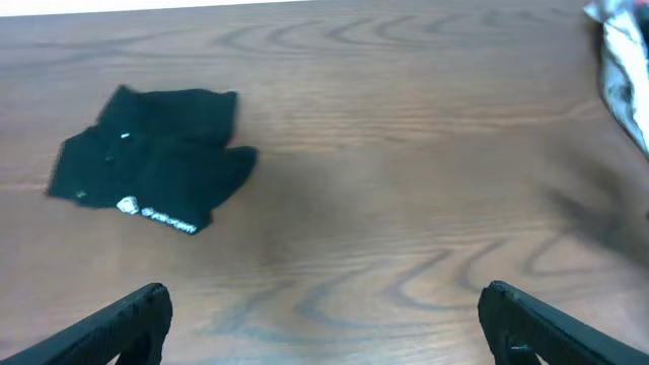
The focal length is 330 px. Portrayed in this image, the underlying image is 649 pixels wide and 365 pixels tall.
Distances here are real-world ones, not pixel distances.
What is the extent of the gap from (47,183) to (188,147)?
0.695ft

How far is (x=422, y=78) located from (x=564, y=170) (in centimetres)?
27.7

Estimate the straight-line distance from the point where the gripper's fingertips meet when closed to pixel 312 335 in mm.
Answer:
335

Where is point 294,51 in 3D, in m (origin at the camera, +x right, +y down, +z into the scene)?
(-0.057, -0.236, 0.587)

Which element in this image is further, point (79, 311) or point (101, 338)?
point (79, 311)

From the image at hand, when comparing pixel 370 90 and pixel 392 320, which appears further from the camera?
pixel 370 90

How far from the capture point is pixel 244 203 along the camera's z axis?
0.46m

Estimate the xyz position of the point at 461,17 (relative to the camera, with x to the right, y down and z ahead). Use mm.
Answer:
(275, -336, 665)

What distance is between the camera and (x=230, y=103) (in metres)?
0.47

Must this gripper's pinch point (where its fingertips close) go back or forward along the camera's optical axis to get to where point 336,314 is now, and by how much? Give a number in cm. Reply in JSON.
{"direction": "forward", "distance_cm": 31.1}

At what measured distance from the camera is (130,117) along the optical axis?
1.436 ft

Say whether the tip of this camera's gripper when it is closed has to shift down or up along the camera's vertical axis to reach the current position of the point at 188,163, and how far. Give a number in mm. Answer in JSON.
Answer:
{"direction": "up", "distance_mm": 58}

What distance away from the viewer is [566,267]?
1.501ft

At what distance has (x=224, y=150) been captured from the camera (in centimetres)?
43.0

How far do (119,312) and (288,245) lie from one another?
36.9cm

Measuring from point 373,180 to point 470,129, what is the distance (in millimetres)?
197

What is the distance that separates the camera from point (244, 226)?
17.45 inches

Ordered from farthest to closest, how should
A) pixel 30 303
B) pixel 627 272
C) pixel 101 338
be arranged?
pixel 627 272, pixel 30 303, pixel 101 338

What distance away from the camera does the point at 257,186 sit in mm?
470

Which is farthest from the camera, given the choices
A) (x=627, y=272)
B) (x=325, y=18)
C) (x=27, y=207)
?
(x=325, y=18)

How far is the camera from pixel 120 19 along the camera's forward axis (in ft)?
1.93

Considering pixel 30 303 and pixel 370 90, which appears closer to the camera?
pixel 30 303

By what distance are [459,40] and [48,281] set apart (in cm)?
75.6

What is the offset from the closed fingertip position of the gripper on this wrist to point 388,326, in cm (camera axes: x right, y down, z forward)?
(7.8, 14.4, 31.0)

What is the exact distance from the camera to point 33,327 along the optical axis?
0.37 m

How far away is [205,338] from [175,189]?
180 millimetres

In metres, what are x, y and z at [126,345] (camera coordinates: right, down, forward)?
(-0.046, 0.038, 0.075)
